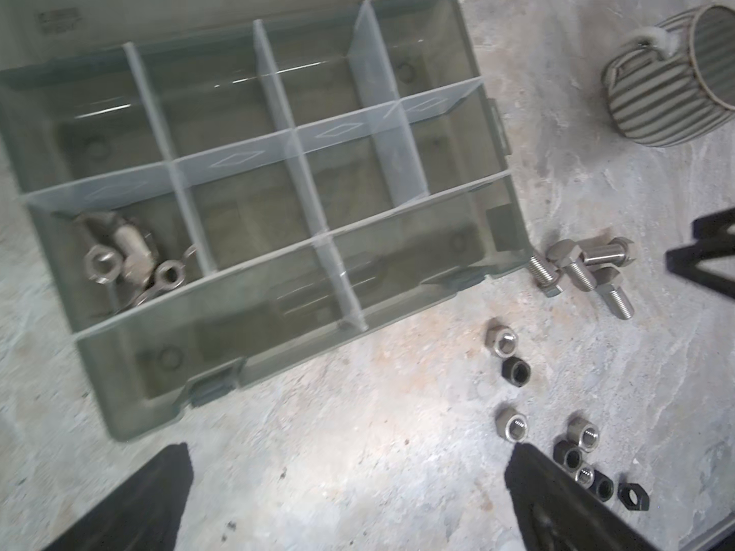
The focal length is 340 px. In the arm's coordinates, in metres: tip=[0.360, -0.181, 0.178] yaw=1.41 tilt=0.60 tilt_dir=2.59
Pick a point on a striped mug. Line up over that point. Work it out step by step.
Striped mug: at (686, 74)
Going straight down, the gripper lands at: (296, 368)
Error right in the image ≈ 0.301 m
Error up in the image ≈ 0.205 m
Image right, in the arm's axes = (cos(yaw), sin(yaw)) = (cos(1.41), sin(1.41)) = (0.160, 0.987)
Image up, in the arm's axes = (-sin(yaw), cos(yaw)) = (-0.987, 0.160)
Move = error right × image right + error up × image up = 0.301 × (0.160, 0.987) + 0.205 × (-0.987, 0.160) = (-0.154, 0.330) m
New position = tip + move = (0.360, -0.181) + (-0.154, 0.330) = (0.206, 0.149) m
Distance to move = √((-0.154)² + 0.330²) = 0.364 m
Lined up to begin with (within 0.02 m)? 0.364 ≥ 0.02, so no
